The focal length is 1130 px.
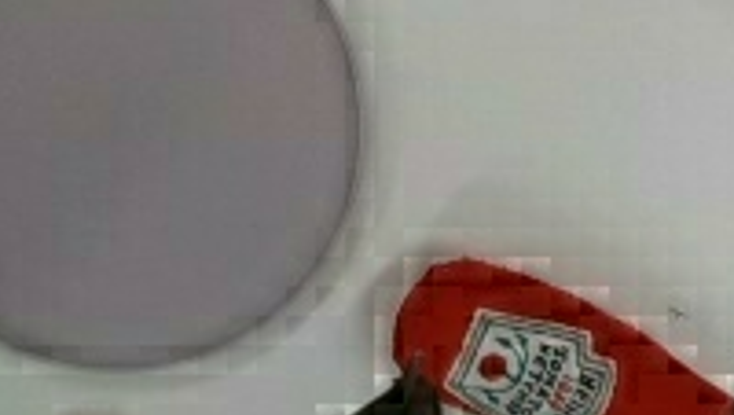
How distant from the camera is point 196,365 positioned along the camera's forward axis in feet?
1.889

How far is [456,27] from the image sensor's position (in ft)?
1.892

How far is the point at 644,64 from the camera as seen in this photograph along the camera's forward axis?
1.911ft

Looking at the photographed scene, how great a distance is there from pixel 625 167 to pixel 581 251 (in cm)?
4.9

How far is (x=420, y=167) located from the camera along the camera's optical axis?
1.891 feet

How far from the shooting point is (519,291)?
543 mm

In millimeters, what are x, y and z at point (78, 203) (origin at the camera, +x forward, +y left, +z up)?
(570, 144, 2)

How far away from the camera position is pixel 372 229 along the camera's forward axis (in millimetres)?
575

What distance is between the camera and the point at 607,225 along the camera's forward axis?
579mm

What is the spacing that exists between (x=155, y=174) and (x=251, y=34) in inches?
3.34

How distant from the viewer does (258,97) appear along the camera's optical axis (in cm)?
56.6

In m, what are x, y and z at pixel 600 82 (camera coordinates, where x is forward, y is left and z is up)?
(0.581, -0.120, 0.064)

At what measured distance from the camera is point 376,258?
0.576 m

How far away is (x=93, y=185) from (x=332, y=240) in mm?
123

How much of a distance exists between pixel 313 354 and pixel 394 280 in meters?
0.055

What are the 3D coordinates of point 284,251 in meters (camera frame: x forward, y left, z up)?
(0.573, 0.042, -0.022)

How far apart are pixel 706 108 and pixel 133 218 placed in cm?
29.8

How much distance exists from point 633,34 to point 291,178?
0.190 metres
